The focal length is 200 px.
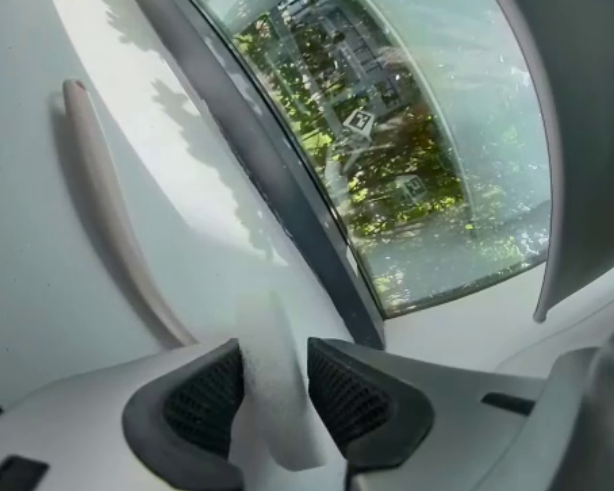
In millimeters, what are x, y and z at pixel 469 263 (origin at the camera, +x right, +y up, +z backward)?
(330, -36, -364)

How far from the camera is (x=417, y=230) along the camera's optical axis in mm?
359

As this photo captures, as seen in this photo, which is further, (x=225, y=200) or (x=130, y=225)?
(x=225, y=200)

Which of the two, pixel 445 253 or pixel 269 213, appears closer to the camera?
pixel 269 213

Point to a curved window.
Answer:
(415,141)

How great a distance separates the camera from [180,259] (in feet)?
0.420

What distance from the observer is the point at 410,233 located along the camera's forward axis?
0.364m

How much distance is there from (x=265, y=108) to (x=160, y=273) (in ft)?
0.858

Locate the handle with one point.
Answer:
(111, 223)

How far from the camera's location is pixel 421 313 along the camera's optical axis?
39.7cm

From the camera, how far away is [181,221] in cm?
13.9

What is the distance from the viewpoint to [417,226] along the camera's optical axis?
1.169 feet

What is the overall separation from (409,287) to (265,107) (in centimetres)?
42.1

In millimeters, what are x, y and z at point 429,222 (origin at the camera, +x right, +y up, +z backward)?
(223, 41, -349)

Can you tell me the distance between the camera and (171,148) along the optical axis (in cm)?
14.9

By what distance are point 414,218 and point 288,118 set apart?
0.902ft

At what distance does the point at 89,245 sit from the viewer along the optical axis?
0.076 m

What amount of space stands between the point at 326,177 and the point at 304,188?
89 millimetres

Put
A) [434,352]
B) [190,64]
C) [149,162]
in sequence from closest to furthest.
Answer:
1. [149,162]
2. [190,64]
3. [434,352]
